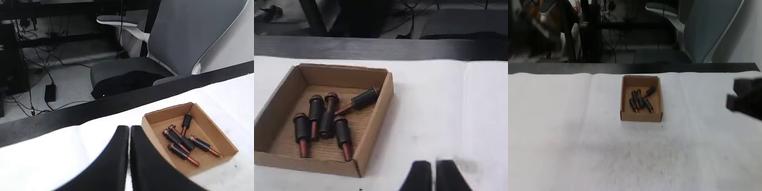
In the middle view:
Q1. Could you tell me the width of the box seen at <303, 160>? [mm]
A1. 161 mm.

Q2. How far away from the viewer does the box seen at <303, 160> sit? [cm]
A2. 40 cm.

